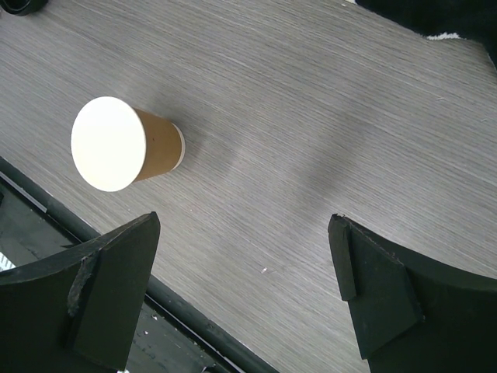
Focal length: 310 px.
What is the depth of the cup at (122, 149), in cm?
30.4
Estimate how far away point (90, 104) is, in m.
0.284
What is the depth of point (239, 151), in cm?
33.7
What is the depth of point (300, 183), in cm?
31.7
